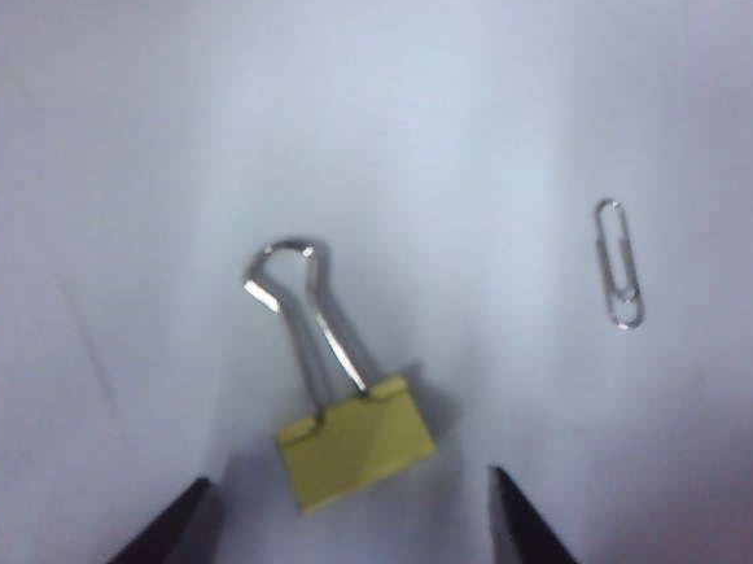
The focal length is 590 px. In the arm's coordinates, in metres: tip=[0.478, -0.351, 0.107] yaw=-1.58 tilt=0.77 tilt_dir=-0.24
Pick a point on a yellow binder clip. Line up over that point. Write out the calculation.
Yellow binder clip: pixel (362, 437)
Going straight down, the gripper lands at: (345, 483)
Error right in the image: about 0.003 m
Error up in the image: about 0.008 m
Image right, in the arm's axes = (cos(yaw), sin(yaw)) = (cos(-1.58), sin(-1.58)) = (-0.009, -1.000)
Image up, in the arm's axes = (-sin(yaw), cos(yaw)) = (1.000, -0.009)
Move = error right * image right + error up * image up = 0.003 * (-0.009, -1.000) + 0.008 * (1.000, -0.009) = (0.008, -0.003) m
Target = tip + move = (0.478, -0.351) + (0.008, -0.003) = (0.486, -0.354) m
Distance to move = sqrt(0.008^2 + (-0.003)^2) = 0.009 m
Lined up before moving (within 0.02 m)? 0.009 < 0.02, so yes
